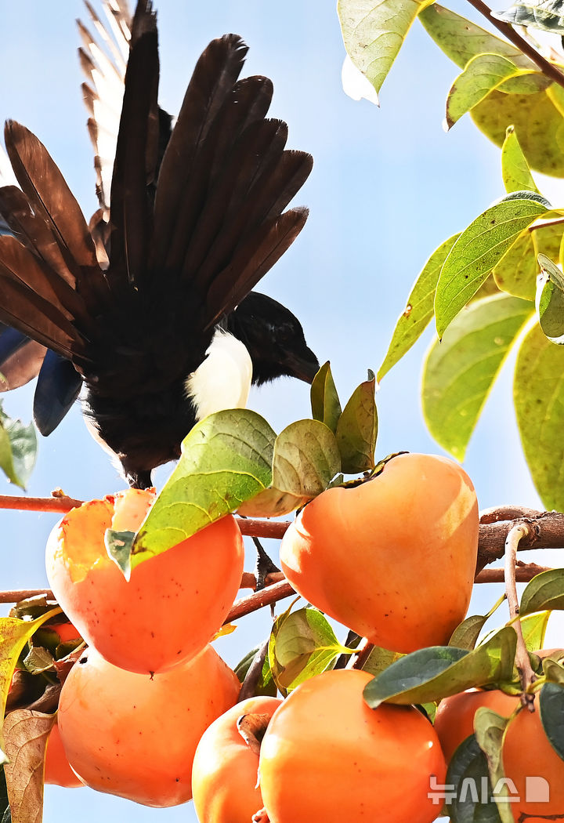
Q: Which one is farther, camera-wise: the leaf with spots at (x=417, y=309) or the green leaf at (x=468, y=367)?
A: The green leaf.
